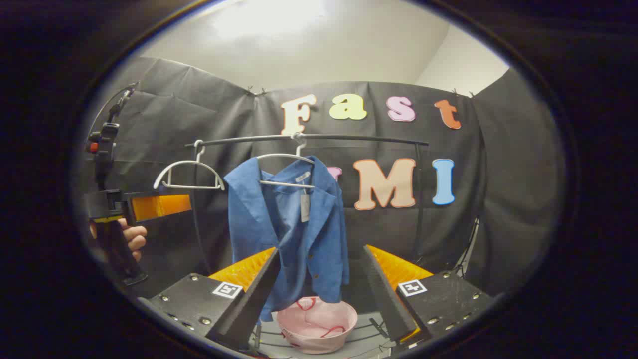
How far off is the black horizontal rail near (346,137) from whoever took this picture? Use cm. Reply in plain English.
The distance from the camera to the black horizontal rail near (346,137) is 50.4 centimetres.

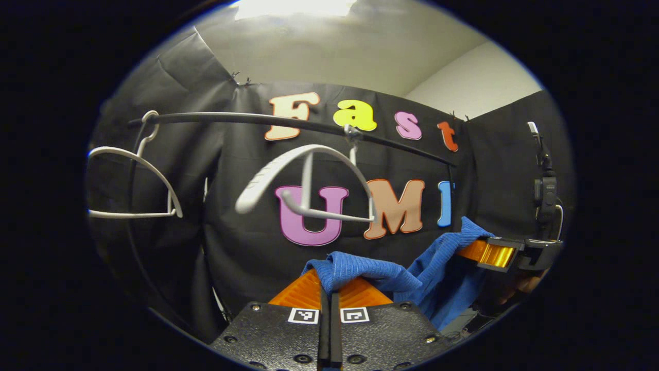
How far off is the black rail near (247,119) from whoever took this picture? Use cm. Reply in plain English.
The distance from the camera to the black rail near (247,119) is 20.0 centimetres.

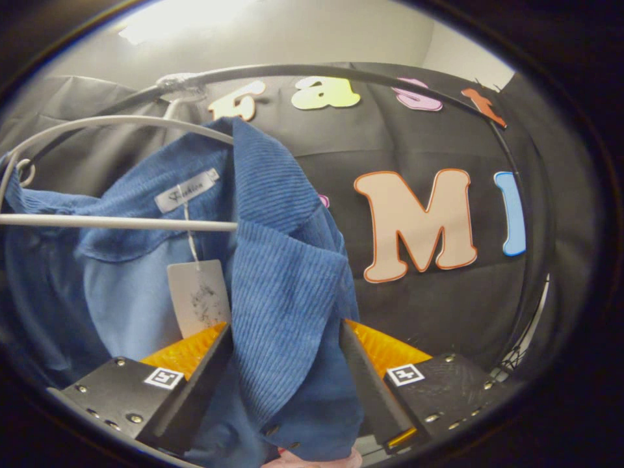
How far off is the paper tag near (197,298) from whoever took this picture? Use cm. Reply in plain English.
The distance from the camera to the paper tag near (197,298) is 12.0 centimetres.

